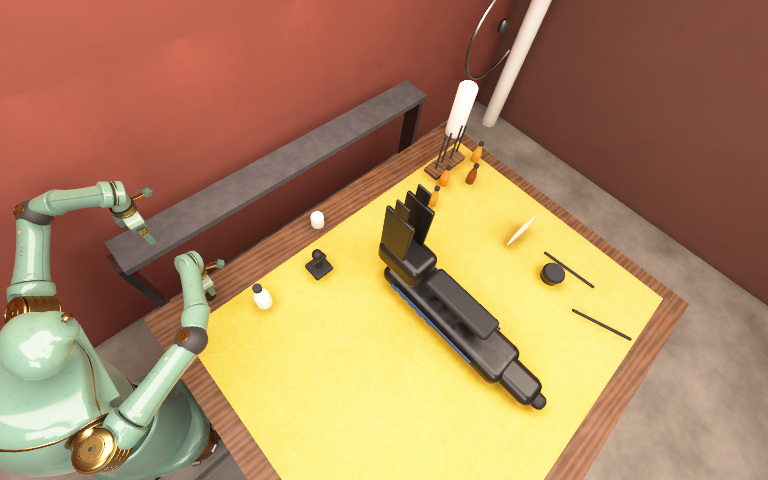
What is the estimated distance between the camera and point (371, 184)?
5.979 feet

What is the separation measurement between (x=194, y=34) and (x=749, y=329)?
3.58m

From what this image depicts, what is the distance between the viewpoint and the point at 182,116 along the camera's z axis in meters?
1.42

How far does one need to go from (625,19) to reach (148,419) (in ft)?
10.02

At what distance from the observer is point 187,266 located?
46.73 inches

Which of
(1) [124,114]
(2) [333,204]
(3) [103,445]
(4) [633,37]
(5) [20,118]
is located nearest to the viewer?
(3) [103,445]

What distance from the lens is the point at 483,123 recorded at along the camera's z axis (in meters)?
3.19

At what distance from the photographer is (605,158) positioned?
277.4 centimetres

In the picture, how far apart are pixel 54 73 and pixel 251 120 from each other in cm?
71.6

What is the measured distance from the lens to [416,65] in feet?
7.54

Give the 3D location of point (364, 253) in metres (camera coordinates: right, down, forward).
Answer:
(-0.088, 0.061, 1.610)

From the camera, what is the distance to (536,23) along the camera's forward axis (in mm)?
2412

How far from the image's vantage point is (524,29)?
2468 millimetres

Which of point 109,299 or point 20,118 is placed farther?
point 109,299

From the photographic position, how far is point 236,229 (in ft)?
7.04

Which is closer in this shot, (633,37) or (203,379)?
(203,379)

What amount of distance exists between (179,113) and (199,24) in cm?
34.2

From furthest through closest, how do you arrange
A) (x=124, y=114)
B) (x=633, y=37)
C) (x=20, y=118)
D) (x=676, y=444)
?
1. (x=633, y=37)
2. (x=676, y=444)
3. (x=124, y=114)
4. (x=20, y=118)

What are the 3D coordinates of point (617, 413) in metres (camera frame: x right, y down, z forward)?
(0.894, 0.664, 1.372)

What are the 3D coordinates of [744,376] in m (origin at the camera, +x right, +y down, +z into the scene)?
(2.258, 0.855, 2.245)

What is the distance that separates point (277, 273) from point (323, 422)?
0.61 metres

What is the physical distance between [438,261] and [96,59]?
4.617 ft
